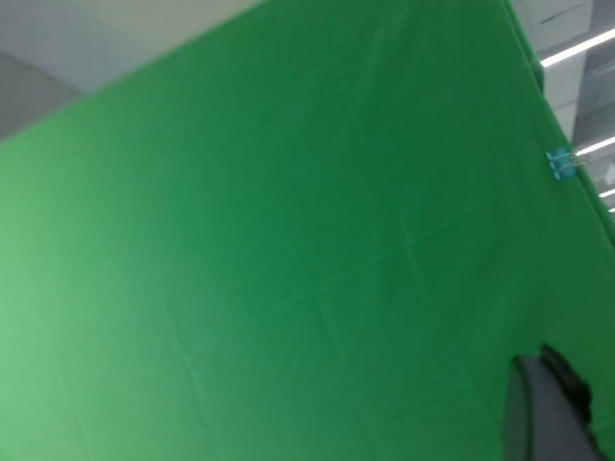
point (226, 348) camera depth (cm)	36.3
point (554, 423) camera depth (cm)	8.6
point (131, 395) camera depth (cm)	37.9
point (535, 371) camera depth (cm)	9.9
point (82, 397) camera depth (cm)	39.0
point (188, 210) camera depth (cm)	38.1
